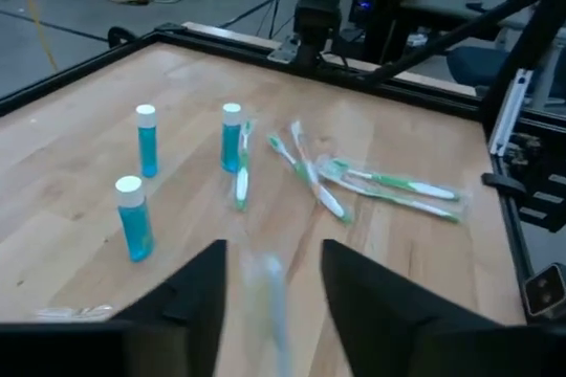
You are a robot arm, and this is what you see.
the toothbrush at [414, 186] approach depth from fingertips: 13.5 inches
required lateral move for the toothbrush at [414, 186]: right
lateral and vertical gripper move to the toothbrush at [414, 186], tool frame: right: 8.9 inches, down: 3.8 inches
